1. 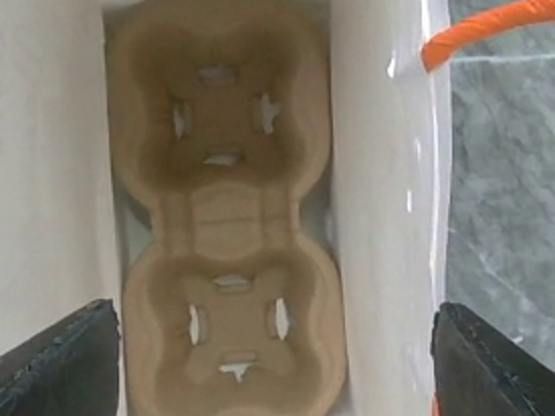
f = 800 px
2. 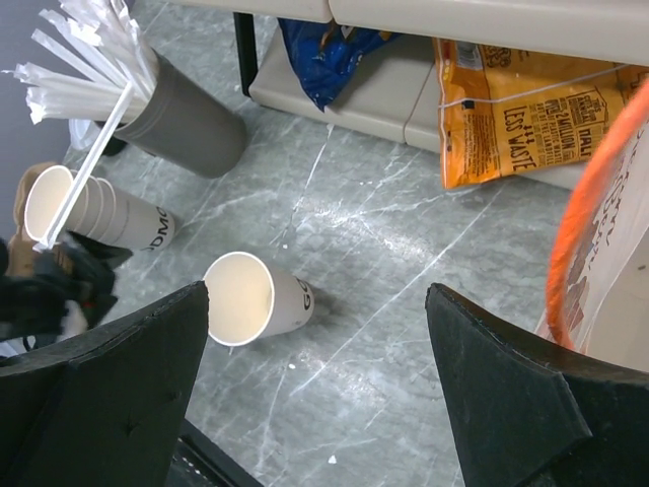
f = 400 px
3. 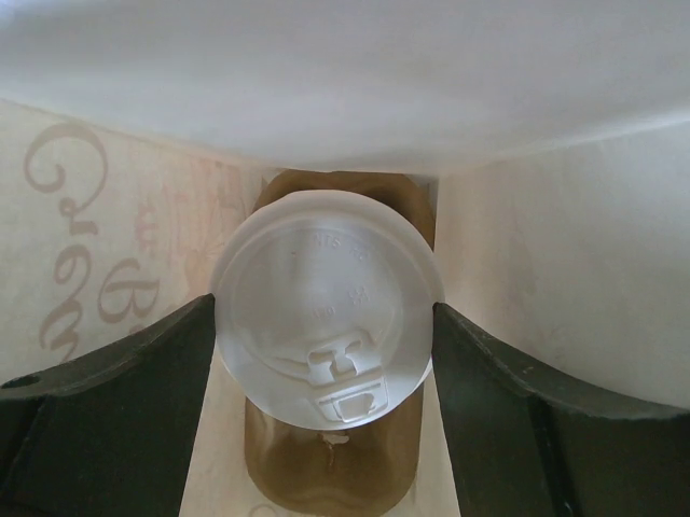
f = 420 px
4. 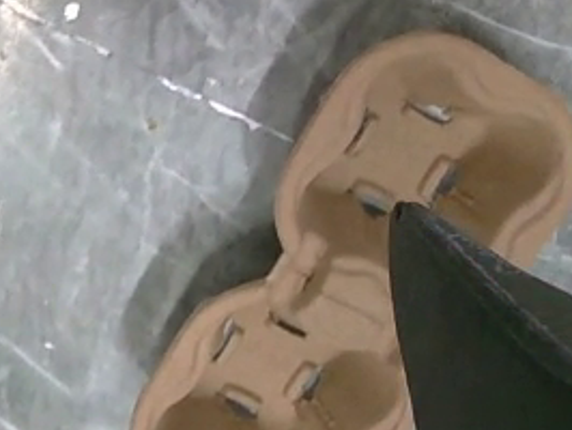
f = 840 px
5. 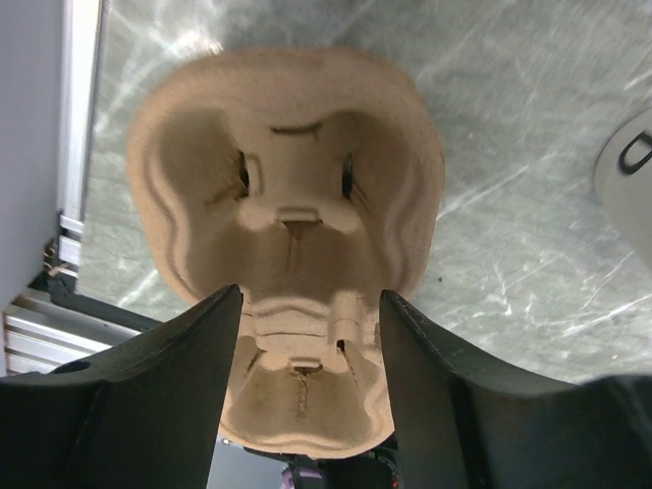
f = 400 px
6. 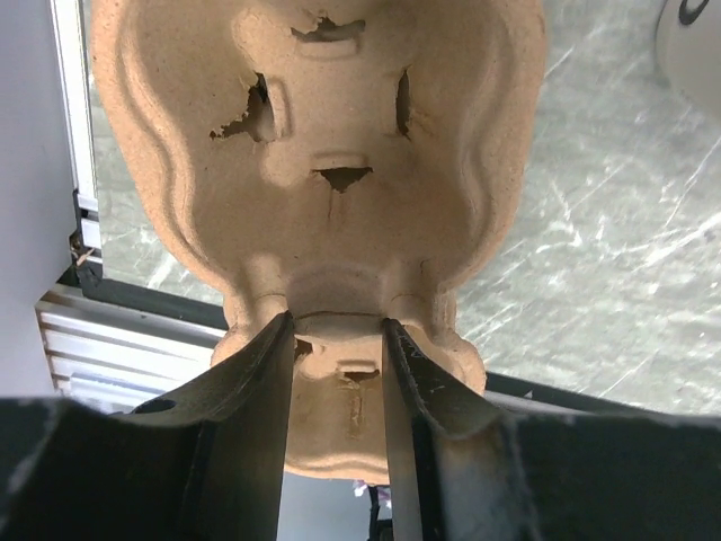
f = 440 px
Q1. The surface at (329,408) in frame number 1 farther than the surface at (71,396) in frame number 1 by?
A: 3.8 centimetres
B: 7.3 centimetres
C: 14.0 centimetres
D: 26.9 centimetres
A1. D

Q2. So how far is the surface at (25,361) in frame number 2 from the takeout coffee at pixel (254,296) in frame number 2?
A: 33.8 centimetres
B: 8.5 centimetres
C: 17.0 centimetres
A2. A

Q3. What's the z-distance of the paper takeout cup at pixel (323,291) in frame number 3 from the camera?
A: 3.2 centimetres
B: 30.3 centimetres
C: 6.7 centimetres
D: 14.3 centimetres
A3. D

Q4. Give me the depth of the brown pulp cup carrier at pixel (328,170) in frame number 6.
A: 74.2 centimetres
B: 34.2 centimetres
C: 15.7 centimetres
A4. C

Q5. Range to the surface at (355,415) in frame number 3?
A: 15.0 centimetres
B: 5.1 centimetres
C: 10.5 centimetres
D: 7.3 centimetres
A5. A

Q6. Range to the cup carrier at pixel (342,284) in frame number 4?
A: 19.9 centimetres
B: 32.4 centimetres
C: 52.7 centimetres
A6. B

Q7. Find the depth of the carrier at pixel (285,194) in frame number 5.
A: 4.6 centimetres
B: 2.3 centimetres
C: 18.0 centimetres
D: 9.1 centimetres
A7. C

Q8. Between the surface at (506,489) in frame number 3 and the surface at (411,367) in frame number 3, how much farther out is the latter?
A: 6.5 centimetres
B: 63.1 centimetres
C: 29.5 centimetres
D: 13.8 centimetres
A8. A

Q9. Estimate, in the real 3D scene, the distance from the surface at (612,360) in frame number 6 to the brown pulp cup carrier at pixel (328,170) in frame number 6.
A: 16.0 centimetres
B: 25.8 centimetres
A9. B

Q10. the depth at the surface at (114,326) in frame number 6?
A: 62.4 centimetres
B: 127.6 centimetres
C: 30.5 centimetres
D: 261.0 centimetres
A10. C

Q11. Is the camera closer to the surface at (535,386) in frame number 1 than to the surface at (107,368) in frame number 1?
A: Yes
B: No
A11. A

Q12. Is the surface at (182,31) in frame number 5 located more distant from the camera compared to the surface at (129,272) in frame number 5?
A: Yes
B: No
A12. B

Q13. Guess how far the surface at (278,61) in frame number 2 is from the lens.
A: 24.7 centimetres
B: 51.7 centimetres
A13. B

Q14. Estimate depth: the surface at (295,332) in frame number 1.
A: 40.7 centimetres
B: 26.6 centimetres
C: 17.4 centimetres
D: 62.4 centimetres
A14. A

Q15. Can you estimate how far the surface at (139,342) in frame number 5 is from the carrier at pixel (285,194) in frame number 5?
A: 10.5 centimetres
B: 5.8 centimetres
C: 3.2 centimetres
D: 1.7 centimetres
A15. A

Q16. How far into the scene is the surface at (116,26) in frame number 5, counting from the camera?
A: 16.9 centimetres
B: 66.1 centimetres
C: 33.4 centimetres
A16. A

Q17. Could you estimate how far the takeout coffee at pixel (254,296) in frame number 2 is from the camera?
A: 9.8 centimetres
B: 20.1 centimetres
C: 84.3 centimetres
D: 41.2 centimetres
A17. D

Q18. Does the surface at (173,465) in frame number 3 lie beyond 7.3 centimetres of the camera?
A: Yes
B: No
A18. A

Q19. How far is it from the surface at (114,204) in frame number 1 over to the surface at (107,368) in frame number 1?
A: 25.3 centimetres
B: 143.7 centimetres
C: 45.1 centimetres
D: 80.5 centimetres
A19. A

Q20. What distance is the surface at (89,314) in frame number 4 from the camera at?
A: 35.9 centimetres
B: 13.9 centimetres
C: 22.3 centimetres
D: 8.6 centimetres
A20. A

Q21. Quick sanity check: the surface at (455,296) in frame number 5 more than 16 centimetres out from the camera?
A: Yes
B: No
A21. A

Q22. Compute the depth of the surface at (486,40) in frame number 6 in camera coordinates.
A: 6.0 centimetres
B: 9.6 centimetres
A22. B

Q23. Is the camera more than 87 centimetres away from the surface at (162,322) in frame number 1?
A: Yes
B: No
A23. B

